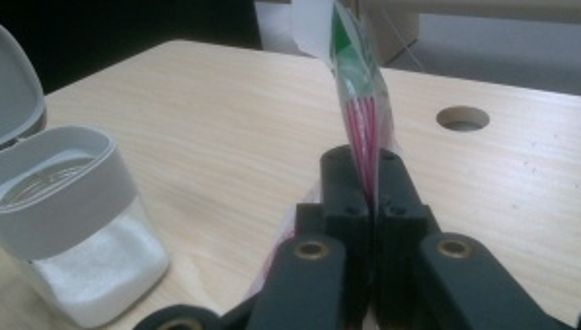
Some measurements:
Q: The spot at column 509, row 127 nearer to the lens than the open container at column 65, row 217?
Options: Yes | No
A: No
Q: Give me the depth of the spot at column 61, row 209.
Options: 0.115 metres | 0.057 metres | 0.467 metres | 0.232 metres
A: 0.232 metres
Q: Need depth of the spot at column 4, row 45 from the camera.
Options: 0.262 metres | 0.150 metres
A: 0.262 metres
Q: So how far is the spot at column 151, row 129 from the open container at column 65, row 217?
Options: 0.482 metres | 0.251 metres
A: 0.251 metres
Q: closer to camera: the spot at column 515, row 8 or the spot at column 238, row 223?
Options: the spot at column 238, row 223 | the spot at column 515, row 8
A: the spot at column 238, row 223
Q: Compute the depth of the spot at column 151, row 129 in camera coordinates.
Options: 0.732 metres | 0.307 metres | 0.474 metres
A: 0.474 metres
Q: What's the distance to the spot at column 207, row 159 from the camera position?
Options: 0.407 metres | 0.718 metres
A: 0.407 metres
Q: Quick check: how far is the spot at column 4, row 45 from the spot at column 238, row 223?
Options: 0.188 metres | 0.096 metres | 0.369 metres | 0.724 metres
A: 0.188 metres
